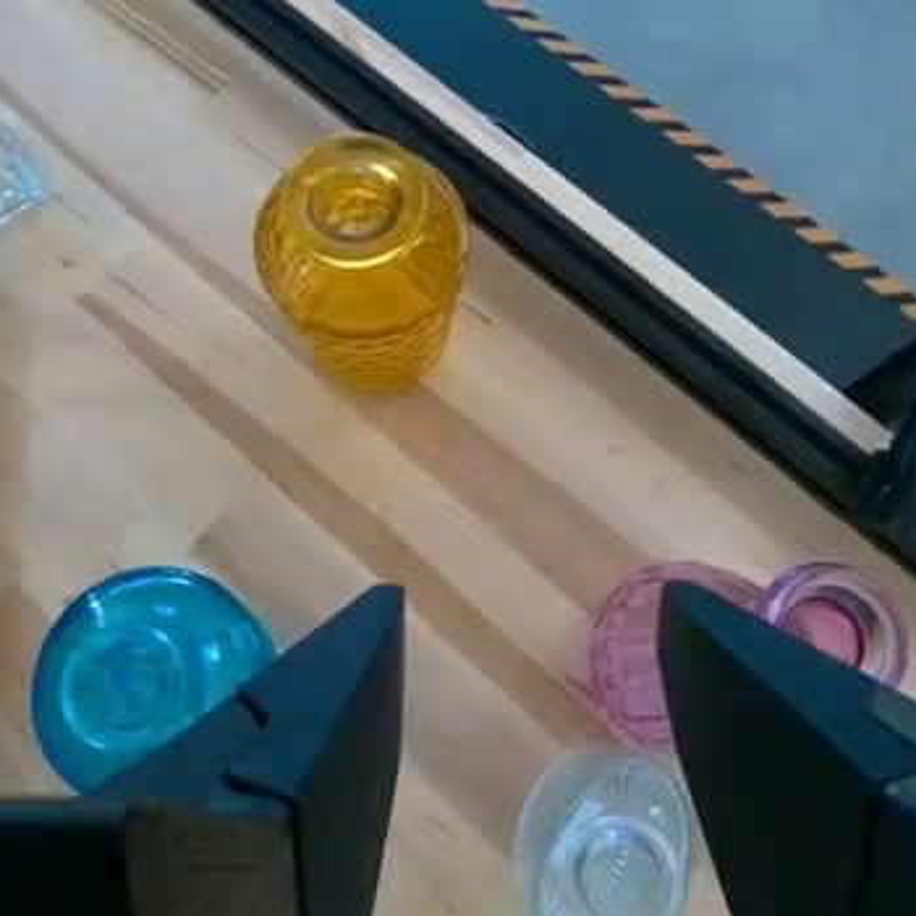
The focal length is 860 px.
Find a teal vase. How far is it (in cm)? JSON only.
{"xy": [140, 684], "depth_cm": 23.5}
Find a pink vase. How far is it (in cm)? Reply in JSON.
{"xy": [833, 621], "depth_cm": 19.8}
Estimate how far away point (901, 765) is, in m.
0.06
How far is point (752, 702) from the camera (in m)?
0.08
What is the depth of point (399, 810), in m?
0.32
